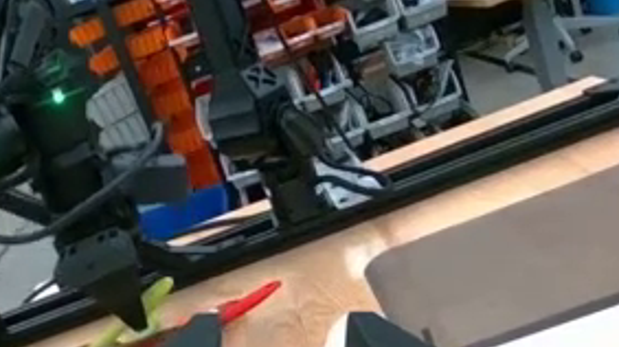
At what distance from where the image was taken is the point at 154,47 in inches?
104.10

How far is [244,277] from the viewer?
0.69 meters

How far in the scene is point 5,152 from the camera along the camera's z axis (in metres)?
0.47

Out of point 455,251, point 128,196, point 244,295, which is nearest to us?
point 455,251

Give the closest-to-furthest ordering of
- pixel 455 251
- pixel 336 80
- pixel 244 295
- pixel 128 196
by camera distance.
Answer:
1. pixel 455 251
2. pixel 128 196
3. pixel 244 295
4. pixel 336 80

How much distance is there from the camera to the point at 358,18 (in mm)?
2310

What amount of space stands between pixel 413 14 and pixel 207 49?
1667 mm

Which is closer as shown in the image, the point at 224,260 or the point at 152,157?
the point at 152,157

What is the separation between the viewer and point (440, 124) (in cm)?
247.9

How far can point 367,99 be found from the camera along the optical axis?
2.36m

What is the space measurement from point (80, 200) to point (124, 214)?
39mm

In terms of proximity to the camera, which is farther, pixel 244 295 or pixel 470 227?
pixel 244 295

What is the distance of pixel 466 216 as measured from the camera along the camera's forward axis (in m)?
0.67

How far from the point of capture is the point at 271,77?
27.78 inches

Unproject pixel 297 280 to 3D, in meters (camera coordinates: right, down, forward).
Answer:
(-0.014, 0.099, 0.656)

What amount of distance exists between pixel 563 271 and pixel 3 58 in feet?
1.29

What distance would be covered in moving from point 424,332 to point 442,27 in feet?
6.89

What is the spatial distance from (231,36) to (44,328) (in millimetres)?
361

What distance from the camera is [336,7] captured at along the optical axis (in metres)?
2.29

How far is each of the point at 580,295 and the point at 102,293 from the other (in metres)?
0.33

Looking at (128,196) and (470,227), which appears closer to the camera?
(470,227)

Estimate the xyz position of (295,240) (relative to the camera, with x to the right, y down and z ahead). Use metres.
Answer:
(-0.017, 0.069, 0.729)

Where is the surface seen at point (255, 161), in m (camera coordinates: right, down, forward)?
(-0.057, -0.011, 0.716)
